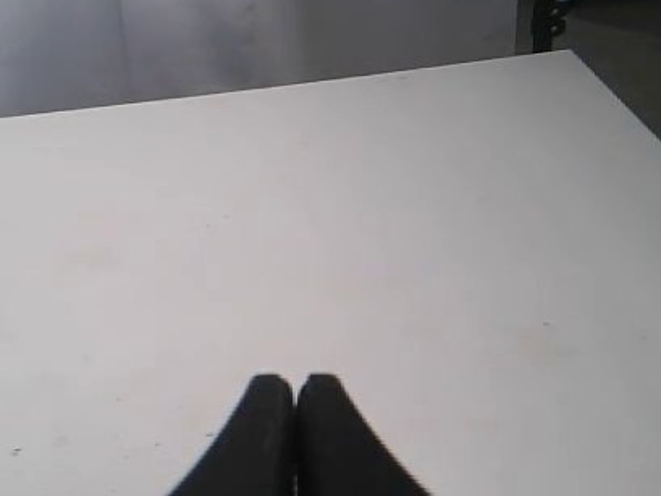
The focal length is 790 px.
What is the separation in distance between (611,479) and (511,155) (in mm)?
274

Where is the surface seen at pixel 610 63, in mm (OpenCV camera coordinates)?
(791, -523, 2337)

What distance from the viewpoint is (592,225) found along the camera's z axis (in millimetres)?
481

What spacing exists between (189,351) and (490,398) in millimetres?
151

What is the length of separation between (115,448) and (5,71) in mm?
574

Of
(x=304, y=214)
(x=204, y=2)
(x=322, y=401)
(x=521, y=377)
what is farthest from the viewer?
(x=204, y=2)

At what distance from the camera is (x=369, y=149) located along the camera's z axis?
0.577 m

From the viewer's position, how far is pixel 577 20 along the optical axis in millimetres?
2626

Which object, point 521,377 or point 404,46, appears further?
point 404,46

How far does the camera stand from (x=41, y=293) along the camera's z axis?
0.456 meters

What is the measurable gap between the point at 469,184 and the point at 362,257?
4.09 inches

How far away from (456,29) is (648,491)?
62.3 centimetres

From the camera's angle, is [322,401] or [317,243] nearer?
[322,401]

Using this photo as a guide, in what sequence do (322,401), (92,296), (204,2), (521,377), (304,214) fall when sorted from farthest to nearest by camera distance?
(204,2), (304,214), (92,296), (521,377), (322,401)

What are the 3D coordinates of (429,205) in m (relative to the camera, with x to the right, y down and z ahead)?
(0.062, -0.027, 0.510)

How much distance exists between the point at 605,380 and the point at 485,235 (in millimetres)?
128

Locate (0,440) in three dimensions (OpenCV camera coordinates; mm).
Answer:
(-154, 90, 365)

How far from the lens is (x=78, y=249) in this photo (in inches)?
19.36

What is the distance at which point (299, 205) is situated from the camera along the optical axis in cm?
51.9

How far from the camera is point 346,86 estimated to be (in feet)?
2.206

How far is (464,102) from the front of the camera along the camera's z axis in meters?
0.630

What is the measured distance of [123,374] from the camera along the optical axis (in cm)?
39.7
